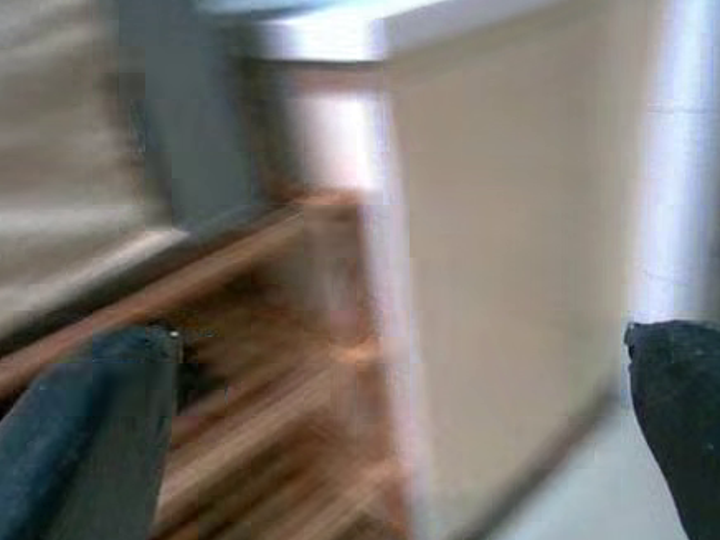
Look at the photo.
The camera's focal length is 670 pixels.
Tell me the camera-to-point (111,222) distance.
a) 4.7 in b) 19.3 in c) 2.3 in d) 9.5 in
b
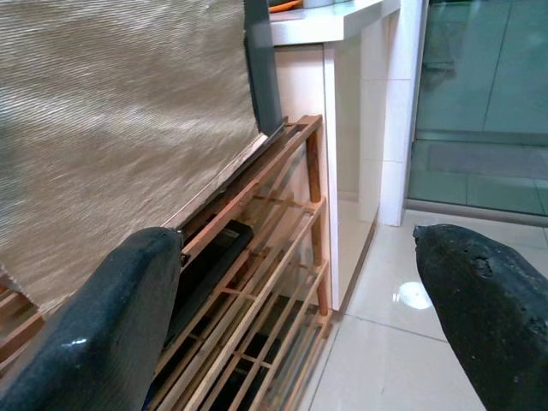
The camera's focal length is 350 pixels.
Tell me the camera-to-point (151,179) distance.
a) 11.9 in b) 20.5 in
a
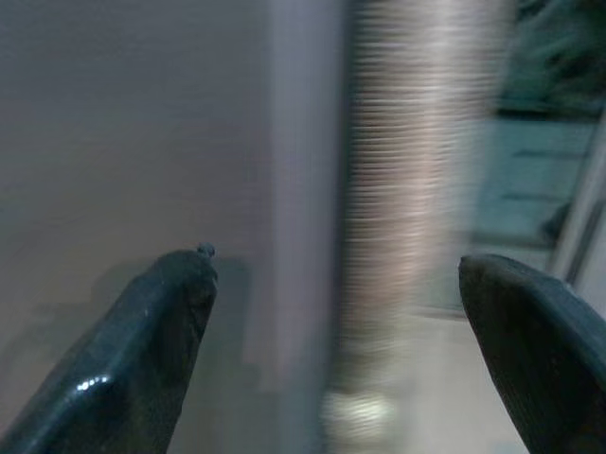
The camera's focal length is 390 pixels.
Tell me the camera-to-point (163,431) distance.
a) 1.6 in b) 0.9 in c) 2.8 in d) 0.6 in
c
